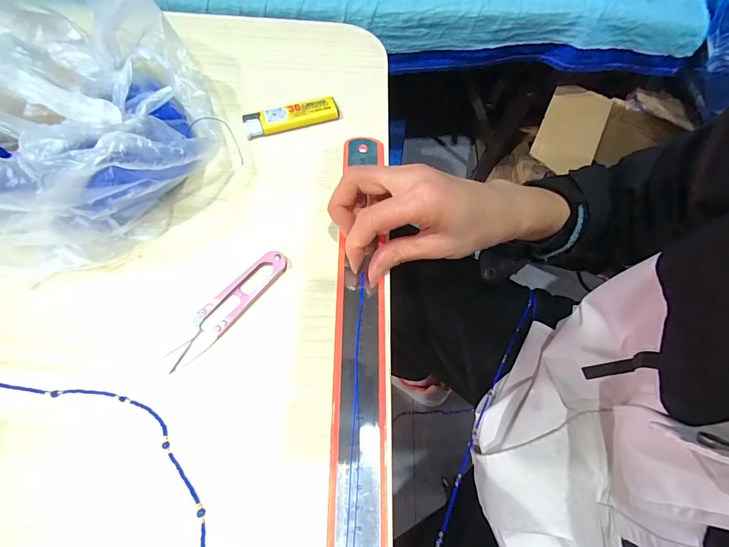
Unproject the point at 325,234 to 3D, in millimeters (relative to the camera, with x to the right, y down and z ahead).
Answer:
(-30, -30, 276)

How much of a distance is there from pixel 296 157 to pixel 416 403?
21.96 inches

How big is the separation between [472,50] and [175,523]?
0.607 meters

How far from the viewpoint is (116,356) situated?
0.775ft

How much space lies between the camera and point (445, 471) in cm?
65.6

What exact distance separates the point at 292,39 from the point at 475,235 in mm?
283

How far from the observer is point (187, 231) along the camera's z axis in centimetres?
26.9

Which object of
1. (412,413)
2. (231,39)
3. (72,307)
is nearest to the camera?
(72,307)

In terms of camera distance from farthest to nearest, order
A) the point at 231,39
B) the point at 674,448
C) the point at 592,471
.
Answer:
the point at 231,39, the point at 592,471, the point at 674,448

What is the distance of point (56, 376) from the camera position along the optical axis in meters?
0.227

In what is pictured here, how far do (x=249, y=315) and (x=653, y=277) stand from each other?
0.269m

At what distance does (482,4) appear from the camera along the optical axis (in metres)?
0.456

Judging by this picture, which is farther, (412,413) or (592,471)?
(412,413)

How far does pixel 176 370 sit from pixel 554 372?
0.313 metres

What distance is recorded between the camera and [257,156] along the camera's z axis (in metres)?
0.301

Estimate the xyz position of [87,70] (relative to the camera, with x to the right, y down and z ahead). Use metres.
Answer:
(-0.194, -0.142, 0.249)

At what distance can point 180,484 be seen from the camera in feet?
0.680

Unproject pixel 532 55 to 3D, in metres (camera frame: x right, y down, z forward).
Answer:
(0.243, -0.314, 0.514)

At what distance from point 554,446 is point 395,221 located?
24.3 centimetres

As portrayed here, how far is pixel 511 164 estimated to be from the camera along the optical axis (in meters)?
0.802

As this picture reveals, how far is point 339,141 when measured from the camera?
0.312 metres

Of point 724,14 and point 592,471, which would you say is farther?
point 724,14

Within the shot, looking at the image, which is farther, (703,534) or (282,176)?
(282,176)
